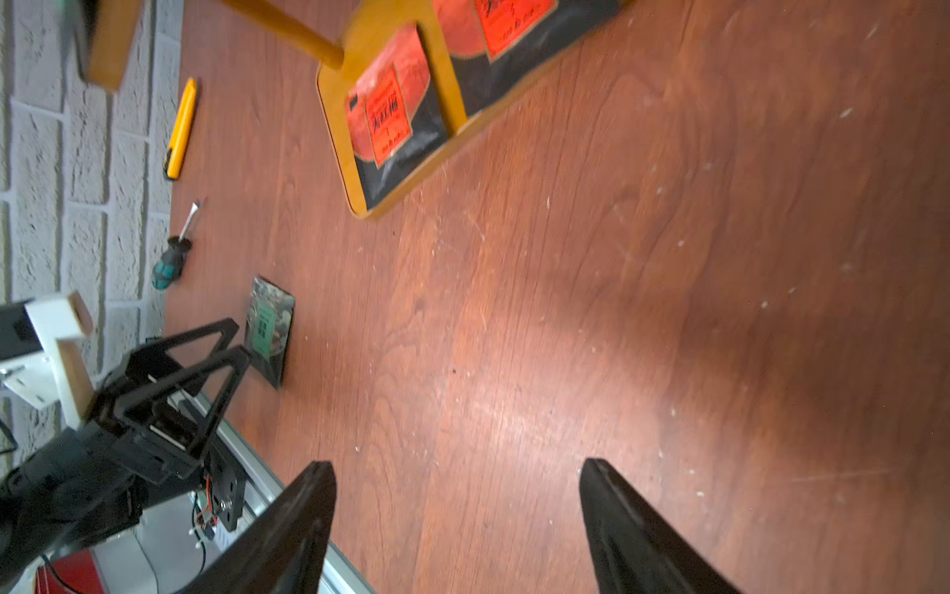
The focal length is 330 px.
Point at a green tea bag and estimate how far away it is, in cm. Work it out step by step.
Position in the image: (272, 304)
Endpoints: (260, 372), (274, 285)
Apparent size = sqrt((274 - 260)^2 + (372 - 285)^2) = 88 px
Actual size ≈ 8.6 cm
Distance from the camera = focal length * actual size / apparent size = 330 * 8.6 / 88 = 32.2 cm
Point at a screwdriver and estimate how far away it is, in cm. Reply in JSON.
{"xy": [166, 271], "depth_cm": 48.6}
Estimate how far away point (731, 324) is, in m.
0.13
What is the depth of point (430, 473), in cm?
21.9
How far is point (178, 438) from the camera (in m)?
0.26
